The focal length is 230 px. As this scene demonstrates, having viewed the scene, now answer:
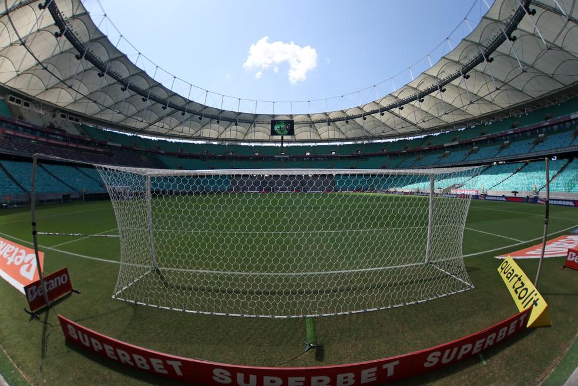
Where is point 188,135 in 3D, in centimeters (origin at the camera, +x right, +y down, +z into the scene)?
(-1889, -1091, 4275)

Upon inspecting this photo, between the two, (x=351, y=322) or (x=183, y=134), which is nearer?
(x=351, y=322)

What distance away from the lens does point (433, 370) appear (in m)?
2.39

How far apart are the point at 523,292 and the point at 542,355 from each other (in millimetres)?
1310

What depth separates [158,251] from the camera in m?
6.57

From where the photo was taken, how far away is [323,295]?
159 inches

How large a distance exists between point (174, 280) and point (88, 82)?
2933 centimetres

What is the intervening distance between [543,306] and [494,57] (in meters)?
27.1

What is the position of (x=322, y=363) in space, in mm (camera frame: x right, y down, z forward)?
(364, 1864, 2484)

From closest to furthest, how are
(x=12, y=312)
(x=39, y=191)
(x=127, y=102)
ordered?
(x=12, y=312)
(x=39, y=191)
(x=127, y=102)

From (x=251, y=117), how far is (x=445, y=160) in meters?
33.4

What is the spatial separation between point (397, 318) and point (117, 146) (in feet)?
150

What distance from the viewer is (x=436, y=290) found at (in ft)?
13.4

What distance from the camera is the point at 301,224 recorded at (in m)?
10.7

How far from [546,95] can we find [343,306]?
1413 inches

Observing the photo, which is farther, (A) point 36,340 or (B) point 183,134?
(B) point 183,134

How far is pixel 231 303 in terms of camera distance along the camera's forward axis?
376cm

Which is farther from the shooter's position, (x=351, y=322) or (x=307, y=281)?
(x=307, y=281)

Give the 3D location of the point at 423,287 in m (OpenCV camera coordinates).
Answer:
(2.51, 1.75, 4.22)

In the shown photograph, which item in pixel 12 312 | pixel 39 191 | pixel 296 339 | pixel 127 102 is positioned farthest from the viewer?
pixel 127 102

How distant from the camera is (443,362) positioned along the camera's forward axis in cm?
242

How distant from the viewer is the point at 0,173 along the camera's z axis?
20.1 metres

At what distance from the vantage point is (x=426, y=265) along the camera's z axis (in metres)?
5.22
